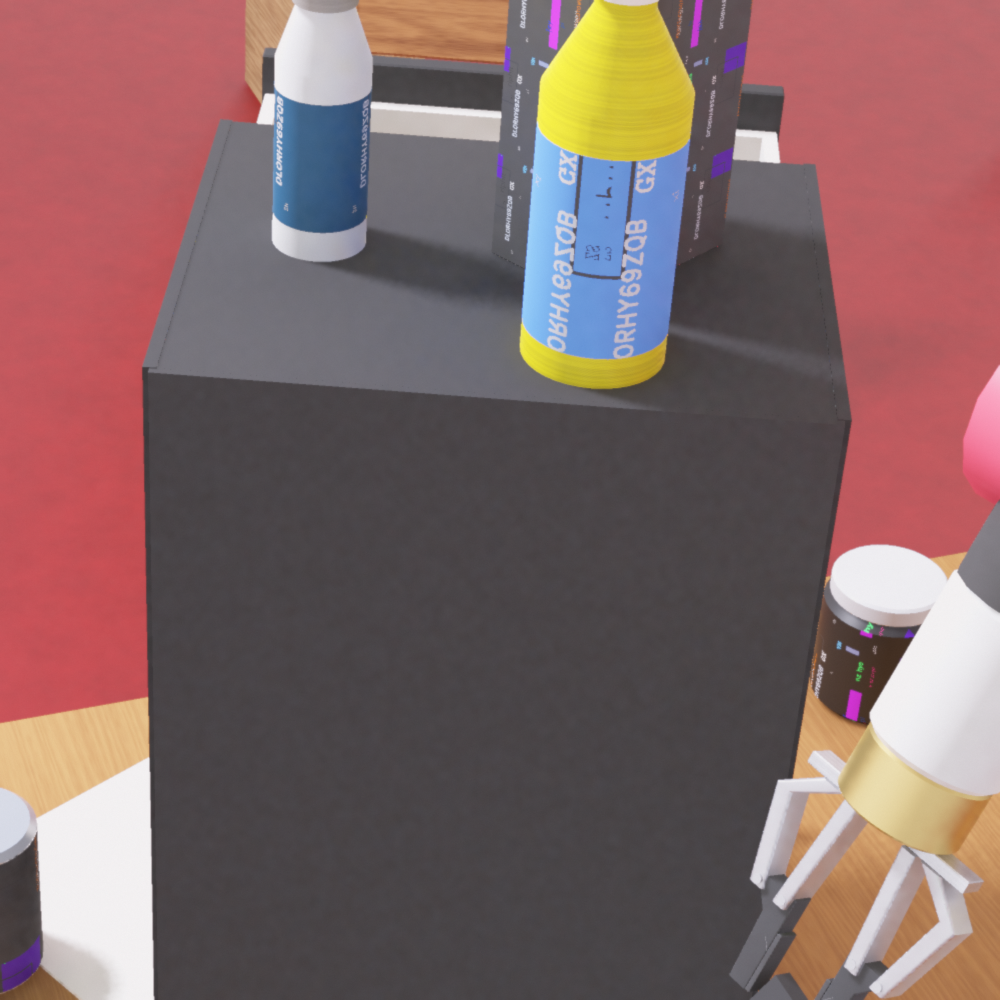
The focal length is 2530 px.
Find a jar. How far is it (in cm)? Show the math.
Pixel: (869, 624)
Edge pixels: (820, 700), (903, 549)
Apparent size = sqrt((903 - 820)^2 + (700 - 549)^2) = 172 px
Physical size ≈ 12.2 cm
Depth = focal length * physical size / apparent size = 2530 * 12.2 / 172 = 179.5 cm
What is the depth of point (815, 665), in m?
1.800
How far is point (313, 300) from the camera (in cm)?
115.4
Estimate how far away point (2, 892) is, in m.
1.468
